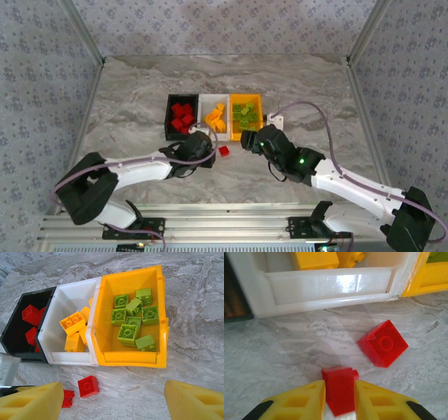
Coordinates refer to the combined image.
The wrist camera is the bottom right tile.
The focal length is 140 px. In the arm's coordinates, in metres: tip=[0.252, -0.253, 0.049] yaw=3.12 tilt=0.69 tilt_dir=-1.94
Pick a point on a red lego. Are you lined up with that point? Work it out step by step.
Red lego: pixel (337, 388)
Spot straight below the gripper: (337, 387)
Error right in the picture ≈ 0.000 m
Error up in the picture ≈ -0.001 m
Picture right, in the arm's axes = (cos(yaw), sin(yaw)) = (cos(3.12), sin(3.12)) = (-1.000, 0.022)
Picture up, in the arm's axes = (-sin(yaw), cos(yaw)) = (-0.022, -1.000)
Move = error right * picture right + error up * picture up = 0.000 * (-1.000, 0.022) + (-0.001) * (-0.022, -1.000) = (0.000, 0.001) m
Target = tip + move = (0.252, -0.253) + (0.000, 0.001) = (0.252, -0.252) m
Length of the move = sqrt(0.000^2 + 0.001^2) = 0.001 m
Lined up (within 0.02 m)? 0.001 < 0.02, so yes
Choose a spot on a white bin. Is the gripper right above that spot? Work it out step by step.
White bin: pixel (329, 285)
Spot straight below the gripper: (337, 387)
Error right in the picture ≈ -0.010 m
Error up in the picture ≈ 0.070 m
Picture right, in the arm's axes = (cos(yaw), sin(yaw)) = (cos(3.12), sin(3.12)) = (-1.000, 0.022)
Picture up, in the arm's axes = (-sin(yaw), cos(yaw)) = (-0.022, -1.000)
Move = error right * picture right + error up * picture up = -0.010 * (-1.000, 0.022) + 0.070 * (-0.022, -1.000) = (0.008, -0.070) m
Target = tip + move = (0.252, -0.253) + (0.008, -0.070) = (0.260, -0.323) m
Length of the move = sqrt(0.008^2 + (-0.070)^2) = 0.070 m
Lined up (within 0.02 m)? 0.070 >= 0.02, so no
